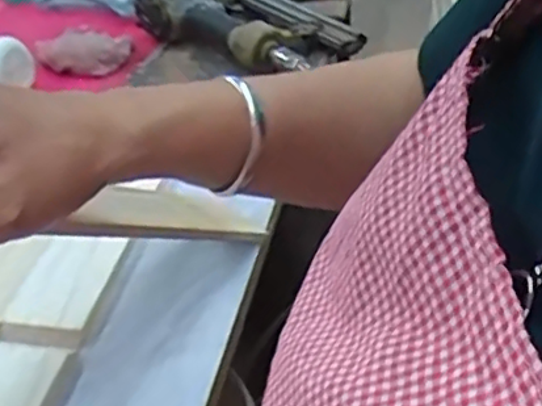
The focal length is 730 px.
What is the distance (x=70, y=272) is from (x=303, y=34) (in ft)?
1.361

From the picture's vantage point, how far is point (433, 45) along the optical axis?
0.392 meters

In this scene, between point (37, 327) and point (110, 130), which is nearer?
point (110, 130)

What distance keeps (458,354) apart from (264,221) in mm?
406

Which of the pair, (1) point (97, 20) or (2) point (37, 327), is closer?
(2) point (37, 327)

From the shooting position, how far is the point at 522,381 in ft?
0.525

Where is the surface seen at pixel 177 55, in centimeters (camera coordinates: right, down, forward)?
(-10.6, -16.8, 83.7)

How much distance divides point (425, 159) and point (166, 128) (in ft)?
0.482

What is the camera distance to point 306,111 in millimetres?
379

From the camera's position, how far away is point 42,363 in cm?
47.5

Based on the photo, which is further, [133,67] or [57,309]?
[133,67]

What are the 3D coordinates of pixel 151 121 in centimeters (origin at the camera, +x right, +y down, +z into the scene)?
(-5.3, -3.6, 32.9)

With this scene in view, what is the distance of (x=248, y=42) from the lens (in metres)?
0.776

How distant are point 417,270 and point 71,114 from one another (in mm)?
171

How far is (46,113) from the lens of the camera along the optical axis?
0.304m

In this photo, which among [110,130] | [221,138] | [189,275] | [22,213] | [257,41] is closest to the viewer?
[22,213]

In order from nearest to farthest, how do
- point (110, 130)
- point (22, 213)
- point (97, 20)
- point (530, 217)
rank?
1. point (530, 217)
2. point (22, 213)
3. point (110, 130)
4. point (97, 20)

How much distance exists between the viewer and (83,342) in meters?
0.494

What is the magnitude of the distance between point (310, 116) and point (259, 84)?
3.4 centimetres

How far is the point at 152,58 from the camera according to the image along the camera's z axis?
0.843 m

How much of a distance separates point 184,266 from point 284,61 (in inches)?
11.93

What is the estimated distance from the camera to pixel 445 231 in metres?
0.203

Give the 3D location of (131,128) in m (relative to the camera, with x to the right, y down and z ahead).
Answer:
(-0.061, -0.033, 0.322)
